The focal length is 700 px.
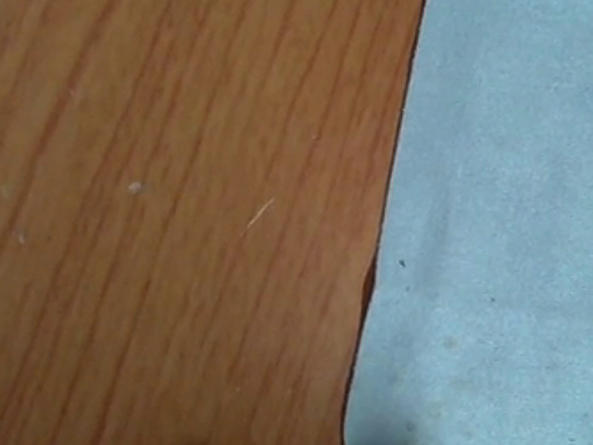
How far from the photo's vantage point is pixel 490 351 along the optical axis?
0.344ft

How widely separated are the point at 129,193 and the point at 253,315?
0.024 metres

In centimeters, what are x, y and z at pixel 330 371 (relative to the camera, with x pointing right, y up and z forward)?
(0.5, -2.2, 10.1)

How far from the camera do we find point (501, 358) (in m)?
0.105

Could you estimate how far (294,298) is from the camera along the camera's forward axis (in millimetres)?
101

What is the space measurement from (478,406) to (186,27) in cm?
7.1

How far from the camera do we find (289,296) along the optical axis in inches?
3.97

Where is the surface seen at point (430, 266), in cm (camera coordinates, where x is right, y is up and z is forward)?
(2.0, -0.7, 10.4)

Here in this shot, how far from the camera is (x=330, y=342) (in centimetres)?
10.1

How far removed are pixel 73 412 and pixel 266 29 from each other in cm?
6.0

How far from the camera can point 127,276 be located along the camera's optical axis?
98mm

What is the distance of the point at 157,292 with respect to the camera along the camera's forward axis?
98 millimetres

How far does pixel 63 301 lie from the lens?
3.79 inches

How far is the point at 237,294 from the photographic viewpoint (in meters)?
0.100

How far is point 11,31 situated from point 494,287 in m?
0.078

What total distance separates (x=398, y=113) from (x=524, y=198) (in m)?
0.024

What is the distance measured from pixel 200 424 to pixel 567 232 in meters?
0.063

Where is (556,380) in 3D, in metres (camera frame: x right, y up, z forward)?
(0.041, -0.025, 0.106)
